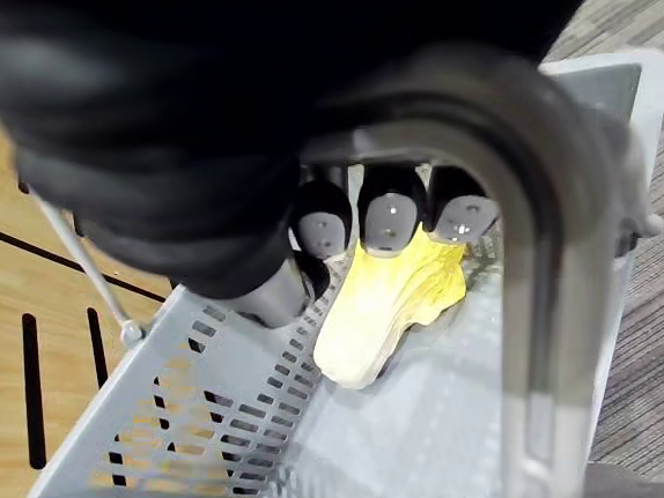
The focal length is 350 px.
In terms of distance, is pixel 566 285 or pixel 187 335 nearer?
pixel 566 285

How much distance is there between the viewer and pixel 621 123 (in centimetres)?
10.1

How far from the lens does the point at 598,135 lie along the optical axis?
53 mm

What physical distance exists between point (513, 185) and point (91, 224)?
0.074 meters

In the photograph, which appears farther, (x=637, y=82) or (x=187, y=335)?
(x=187, y=335)

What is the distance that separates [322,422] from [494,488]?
154mm

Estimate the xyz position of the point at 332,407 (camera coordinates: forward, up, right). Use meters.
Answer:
(0.333, -0.155, 0.000)

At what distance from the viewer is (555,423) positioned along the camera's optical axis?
0.207 feet

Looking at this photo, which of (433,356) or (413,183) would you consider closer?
(413,183)

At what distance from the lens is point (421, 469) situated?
0.898 ft

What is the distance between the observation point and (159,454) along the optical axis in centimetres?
24.6

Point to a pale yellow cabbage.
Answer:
(388, 302)

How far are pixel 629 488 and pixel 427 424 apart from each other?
0.196m

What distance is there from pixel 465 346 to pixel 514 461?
0.241 meters

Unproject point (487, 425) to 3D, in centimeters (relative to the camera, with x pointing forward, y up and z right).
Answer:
(26.3, -13.7, 12.0)

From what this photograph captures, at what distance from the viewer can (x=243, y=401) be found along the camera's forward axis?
28.8cm

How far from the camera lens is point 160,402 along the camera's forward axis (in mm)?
244

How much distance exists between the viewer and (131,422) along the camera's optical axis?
0.231 metres
